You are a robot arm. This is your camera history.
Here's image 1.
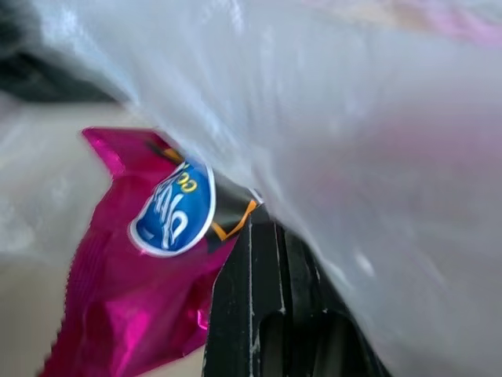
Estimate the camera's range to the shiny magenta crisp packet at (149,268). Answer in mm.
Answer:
I'd estimate 95 millimetres.
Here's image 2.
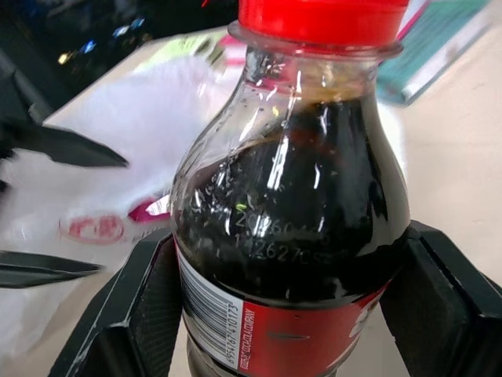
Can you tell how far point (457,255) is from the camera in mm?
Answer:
Approximately 67 millimetres.
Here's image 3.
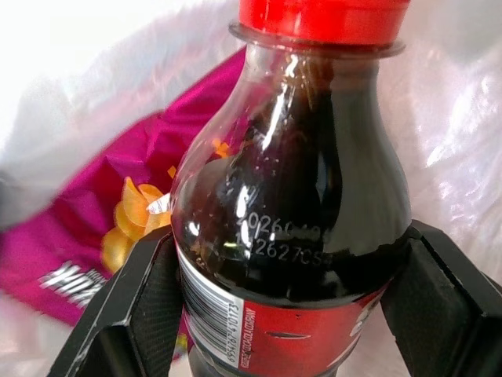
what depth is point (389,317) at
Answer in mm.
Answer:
82 millimetres from the camera.
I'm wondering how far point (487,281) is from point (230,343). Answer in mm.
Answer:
I'd say 57 millimetres.
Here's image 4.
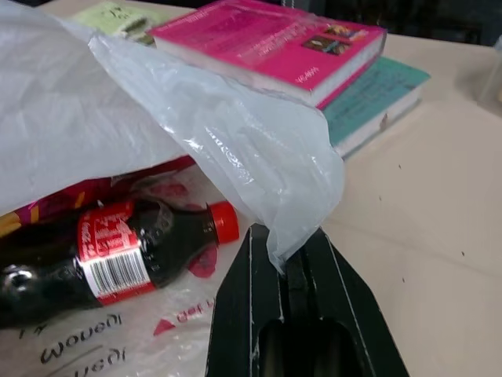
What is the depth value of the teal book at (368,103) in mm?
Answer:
Approximately 299 millimetres.
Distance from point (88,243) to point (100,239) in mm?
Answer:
6 millimetres or so.
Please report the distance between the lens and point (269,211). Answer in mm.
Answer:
Somewhere near 79 millimetres.
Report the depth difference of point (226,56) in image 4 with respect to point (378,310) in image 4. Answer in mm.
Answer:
Point (226,56) in image 4 is 253 millimetres farther back.
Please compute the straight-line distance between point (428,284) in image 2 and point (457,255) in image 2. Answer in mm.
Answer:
9 millimetres or so.
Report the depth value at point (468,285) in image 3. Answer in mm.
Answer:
I'd estimate 62 millimetres.
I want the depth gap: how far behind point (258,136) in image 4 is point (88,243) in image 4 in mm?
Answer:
Something like 83 millimetres.
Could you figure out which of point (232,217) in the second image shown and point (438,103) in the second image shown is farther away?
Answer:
That would be point (438,103) in the second image shown.
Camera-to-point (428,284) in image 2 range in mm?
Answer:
65 millimetres.
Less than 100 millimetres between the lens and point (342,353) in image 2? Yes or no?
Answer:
yes
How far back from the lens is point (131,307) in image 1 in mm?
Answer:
Looks like 83 millimetres.
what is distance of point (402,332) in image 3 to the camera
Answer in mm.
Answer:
Its depth is about 77 millimetres.
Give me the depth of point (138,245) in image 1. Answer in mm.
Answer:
It's 101 millimetres away.
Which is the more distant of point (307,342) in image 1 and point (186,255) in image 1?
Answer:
Point (186,255) in image 1 sits farther back.
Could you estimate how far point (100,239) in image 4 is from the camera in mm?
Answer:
Roughly 168 millimetres from the viewpoint.
